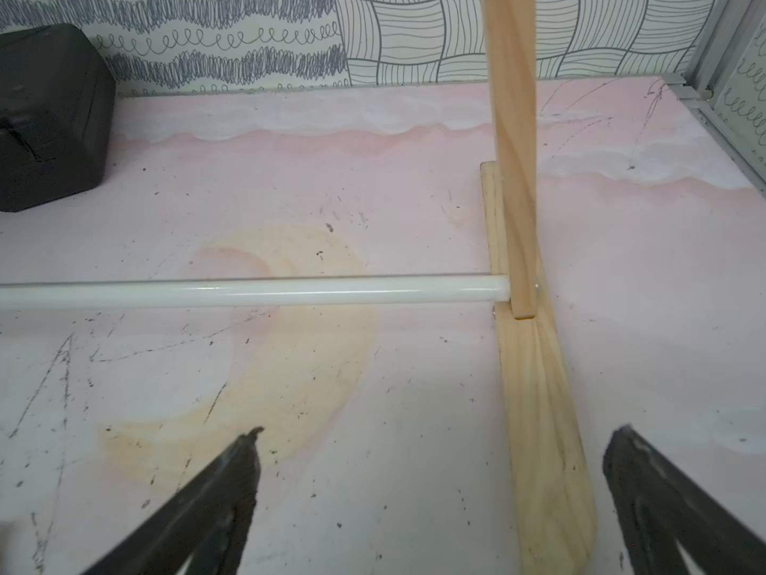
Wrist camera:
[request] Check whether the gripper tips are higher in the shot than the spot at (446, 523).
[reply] Yes.
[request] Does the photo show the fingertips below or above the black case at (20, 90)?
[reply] The fingertips appear below the black case at (20, 90) in the photo.
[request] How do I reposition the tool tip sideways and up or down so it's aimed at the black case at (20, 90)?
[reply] Roughly 29.0cm left and 6.7cm up.
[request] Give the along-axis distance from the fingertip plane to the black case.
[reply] I'd say 20.5cm.
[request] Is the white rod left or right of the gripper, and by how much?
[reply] 0.4cm right or so.
